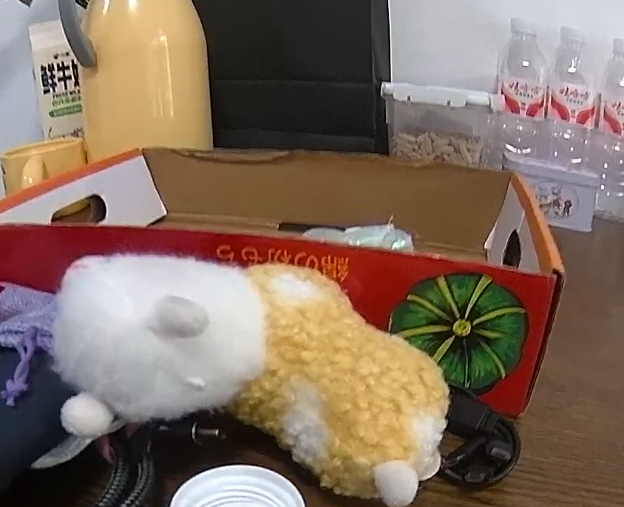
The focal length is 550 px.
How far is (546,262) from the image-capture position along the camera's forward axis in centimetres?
22.5

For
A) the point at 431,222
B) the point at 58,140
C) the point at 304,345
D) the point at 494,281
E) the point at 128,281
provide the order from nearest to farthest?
the point at 128,281 → the point at 304,345 → the point at 494,281 → the point at 431,222 → the point at 58,140

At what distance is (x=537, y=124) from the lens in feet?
1.979

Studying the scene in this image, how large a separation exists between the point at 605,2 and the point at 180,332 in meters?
0.683

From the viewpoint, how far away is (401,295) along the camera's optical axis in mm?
226

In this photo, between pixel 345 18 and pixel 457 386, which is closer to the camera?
pixel 457 386

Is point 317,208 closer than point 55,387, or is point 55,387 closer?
point 55,387

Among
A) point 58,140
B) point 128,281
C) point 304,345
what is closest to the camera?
point 128,281

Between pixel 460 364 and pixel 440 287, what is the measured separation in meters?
0.037

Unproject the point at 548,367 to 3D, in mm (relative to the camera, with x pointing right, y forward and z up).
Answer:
(130, 276, -55)

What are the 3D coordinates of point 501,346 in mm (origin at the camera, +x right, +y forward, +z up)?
(81, 221, -36)

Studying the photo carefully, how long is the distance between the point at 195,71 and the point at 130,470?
46.8 centimetres

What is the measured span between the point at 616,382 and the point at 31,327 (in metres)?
0.288

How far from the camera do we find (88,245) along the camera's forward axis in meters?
0.258

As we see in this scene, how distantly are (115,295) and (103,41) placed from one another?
446 millimetres

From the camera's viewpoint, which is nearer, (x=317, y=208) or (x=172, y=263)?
(x=172, y=263)

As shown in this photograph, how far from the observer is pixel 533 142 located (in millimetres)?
610

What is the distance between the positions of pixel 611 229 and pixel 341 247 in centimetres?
48.8

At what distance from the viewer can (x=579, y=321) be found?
1.101 feet

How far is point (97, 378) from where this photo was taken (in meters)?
0.142

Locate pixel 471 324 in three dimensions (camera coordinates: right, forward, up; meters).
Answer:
(0.066, 0.221, -0.027)

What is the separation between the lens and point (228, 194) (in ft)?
1.578

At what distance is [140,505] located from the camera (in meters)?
0.157
